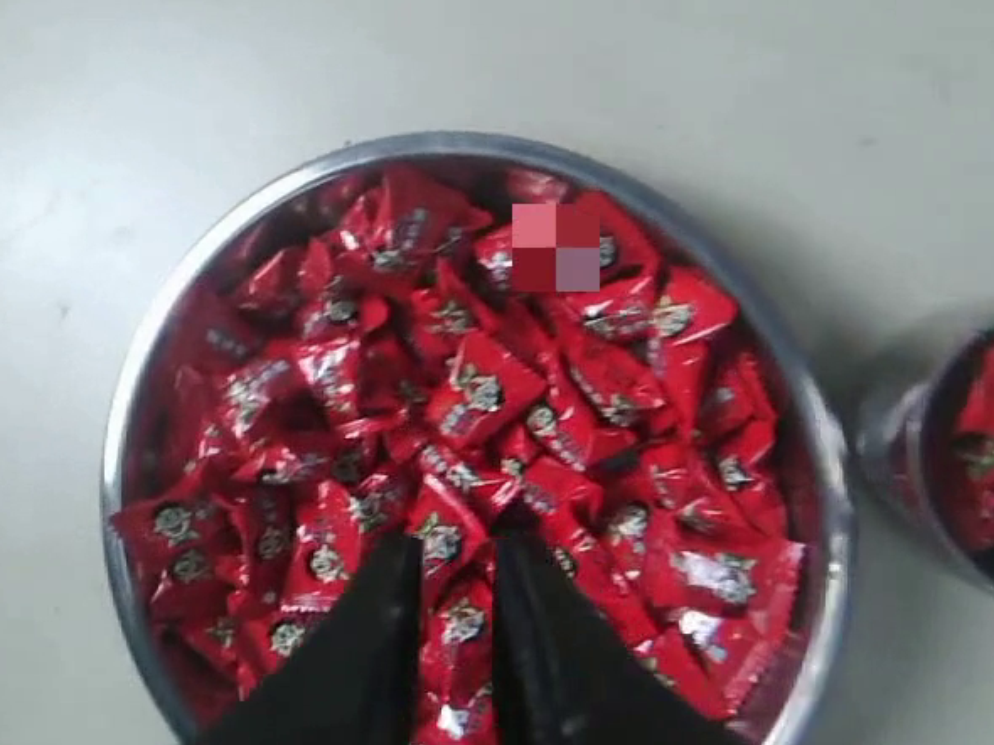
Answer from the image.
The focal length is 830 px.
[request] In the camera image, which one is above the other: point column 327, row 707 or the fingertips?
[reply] The fingertips appear above point column 327, row 707 in the camera image.
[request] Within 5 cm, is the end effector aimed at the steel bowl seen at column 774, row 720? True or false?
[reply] false
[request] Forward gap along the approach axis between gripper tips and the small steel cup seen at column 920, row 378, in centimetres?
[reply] 7.1 cm along the approach axis.
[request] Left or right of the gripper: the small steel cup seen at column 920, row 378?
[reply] It's right for the small steel cup seen at column 920, row 378.
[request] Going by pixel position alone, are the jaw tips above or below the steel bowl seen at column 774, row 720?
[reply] In the photo, the jaw tips are above the steel bowl seen at column 774, row 720.
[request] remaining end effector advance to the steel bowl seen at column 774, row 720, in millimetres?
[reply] I'd say 77 mm.
